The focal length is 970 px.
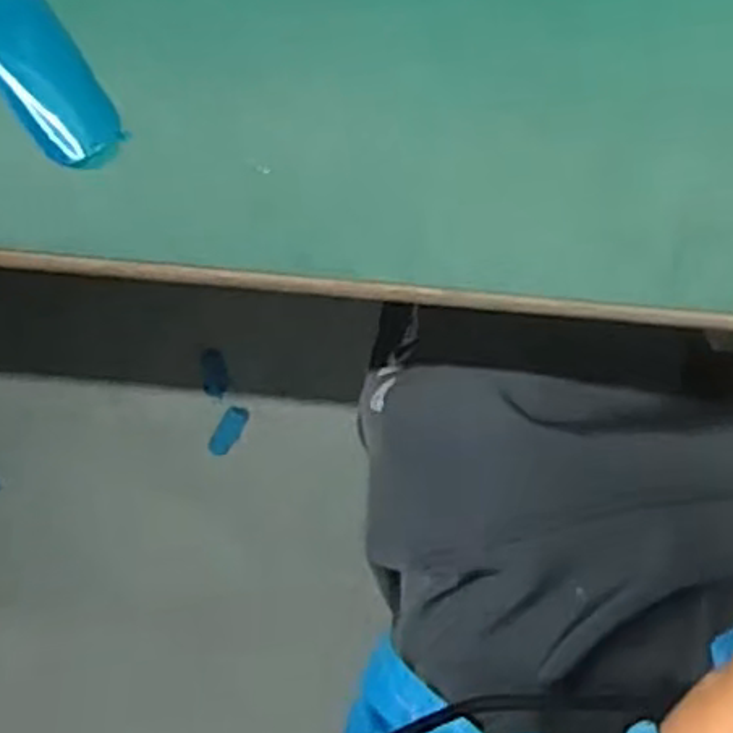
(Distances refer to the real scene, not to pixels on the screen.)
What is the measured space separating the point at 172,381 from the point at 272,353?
0.336 ft

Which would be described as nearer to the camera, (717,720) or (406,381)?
(717,720)

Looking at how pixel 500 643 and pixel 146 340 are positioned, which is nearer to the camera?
pixel 500 643

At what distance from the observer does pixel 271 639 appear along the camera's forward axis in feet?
3.856

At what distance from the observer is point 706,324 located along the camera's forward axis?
0.260m

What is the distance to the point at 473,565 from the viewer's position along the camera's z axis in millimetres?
445

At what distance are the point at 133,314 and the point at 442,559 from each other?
622 mm

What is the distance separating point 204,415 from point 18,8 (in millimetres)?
818

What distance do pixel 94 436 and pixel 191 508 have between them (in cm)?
13.1

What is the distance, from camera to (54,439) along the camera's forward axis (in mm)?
1096

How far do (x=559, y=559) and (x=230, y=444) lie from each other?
2.325ft

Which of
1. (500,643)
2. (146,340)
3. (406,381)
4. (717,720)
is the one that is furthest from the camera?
(146,340)

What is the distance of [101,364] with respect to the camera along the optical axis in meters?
1.032

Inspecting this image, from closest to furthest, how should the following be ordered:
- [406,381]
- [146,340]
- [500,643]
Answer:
1. [500,643]
2. [406,381]
3. [146,340]

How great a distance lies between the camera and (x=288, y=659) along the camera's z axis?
117.7 centimetres

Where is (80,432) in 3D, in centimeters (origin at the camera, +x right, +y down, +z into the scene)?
(-28.9, 6.1, 109.2)

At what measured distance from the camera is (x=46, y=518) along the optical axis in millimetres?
1174

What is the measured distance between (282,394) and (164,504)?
18.3cm

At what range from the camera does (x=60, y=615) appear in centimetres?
124.2

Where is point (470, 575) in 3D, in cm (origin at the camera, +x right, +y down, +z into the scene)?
(4.8, 9.0, 44.4)

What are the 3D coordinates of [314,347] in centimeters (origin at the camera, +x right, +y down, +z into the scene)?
(-5.1, -2.5, 106.9)

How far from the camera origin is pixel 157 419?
3.542 ft
